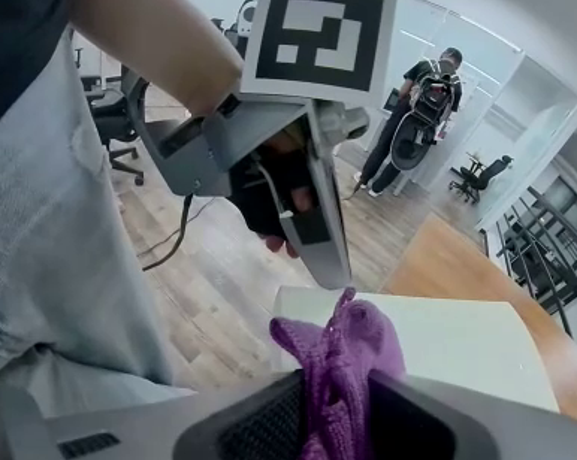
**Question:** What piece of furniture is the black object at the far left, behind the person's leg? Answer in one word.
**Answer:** Chair

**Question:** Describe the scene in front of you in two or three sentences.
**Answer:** My gripper is holding a bunched purple cloth above a pale board or tabletop, while someone in light jeans beside me holds another gripper device with a black-and-white square marker on it. In the background, a person wearing a backpack stands on a wood-look floor. Office chairs and glass partitions are also visible around the room.

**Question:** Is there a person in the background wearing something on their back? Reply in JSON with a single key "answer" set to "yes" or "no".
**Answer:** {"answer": "yes"}

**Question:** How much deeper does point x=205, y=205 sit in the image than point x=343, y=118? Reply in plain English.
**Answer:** 1356 millimetres more distance.

